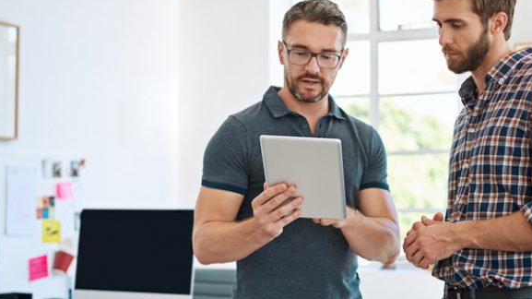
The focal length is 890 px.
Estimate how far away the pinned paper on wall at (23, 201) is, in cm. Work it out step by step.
Endpoints: (22, 165), (21, 236)
True span ≈ 30.0 cm
Span in the image = √((22 - 21)² + (236 - 165)²) = 71 px
Depth = focal length × true span / span in the image = 890 × 30.0 / 71 = 376.1 cm
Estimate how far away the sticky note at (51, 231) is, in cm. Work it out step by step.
Endpoints: (51, 219), (51, 244)
True span ≈ 11.0 cm
Span in the image = 244 - 219 = 25 px
Depth = focal length × true span / span in the image = 890 × 11.0 / 25 = 391.6 cm
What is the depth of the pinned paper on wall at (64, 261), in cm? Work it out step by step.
Endpoints: (63, 249), (63, 273)
True span ≈ 10.6 cm
Span in the image = 273 - 249 = 24 px
Depth = focal length × true span / span in the image = 890 × 10.6 / 24 = 393.1 cm
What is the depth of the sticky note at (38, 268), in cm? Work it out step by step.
Endpoints: (37, 256), (37, 280)
True span ≈ 10.7 cm
Span in the image = 280 - 256 = 24 px
Depth = focal length × true span / span in the image = 890 × 10.7 / 24 = 396.8 cm
